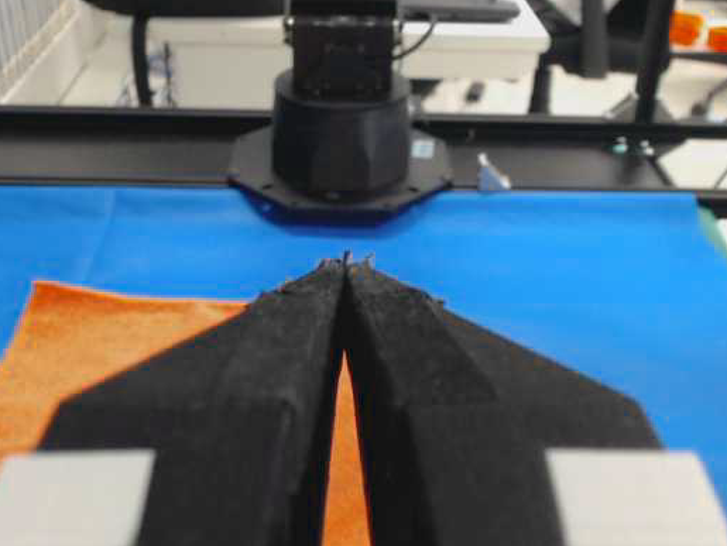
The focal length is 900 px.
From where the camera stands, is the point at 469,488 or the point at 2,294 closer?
the point at 469,488

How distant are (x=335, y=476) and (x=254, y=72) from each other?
1.20 metres

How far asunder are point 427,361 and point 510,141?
892 mm

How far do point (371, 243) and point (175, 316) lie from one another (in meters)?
0.18

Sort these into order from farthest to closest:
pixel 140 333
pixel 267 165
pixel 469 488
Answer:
pixel 267 165, pixel 140 333, pixel 469 488

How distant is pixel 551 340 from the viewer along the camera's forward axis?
64.9cm

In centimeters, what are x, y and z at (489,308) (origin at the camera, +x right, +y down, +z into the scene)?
(9.4, 2.6, 68.1)

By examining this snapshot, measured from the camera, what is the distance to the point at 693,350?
646mm

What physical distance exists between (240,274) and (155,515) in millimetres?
652

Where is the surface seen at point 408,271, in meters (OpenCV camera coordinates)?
(0.036, -0.001, 0.722)

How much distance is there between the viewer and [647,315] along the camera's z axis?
26.81 inches

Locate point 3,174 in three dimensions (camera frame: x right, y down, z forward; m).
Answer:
(-0.353, -0.097, 0.862)

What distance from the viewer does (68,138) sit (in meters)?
0.94

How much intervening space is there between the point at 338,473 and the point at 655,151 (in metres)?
0.61

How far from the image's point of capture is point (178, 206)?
0.81m

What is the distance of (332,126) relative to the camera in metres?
0.76

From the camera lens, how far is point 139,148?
0.92 meters

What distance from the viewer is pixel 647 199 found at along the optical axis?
84.1 centimetres

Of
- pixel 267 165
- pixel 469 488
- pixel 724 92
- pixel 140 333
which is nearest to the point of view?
pixel 469 488

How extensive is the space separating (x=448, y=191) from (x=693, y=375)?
301 mm

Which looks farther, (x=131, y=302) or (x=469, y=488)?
(x=131, y=302)

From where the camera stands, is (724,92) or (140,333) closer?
(140,333)

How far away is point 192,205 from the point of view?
31.99 inches
